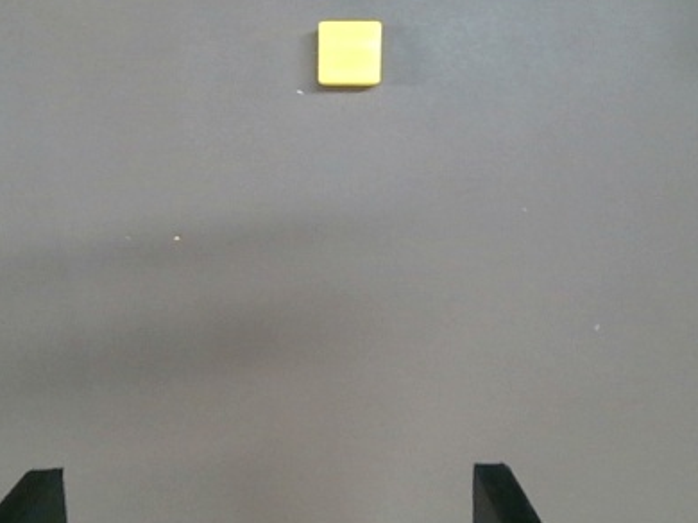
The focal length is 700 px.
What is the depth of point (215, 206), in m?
0.630
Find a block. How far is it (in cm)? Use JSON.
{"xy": [349, 45], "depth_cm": 55.8}
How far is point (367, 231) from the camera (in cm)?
62.8
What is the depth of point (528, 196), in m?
0.616
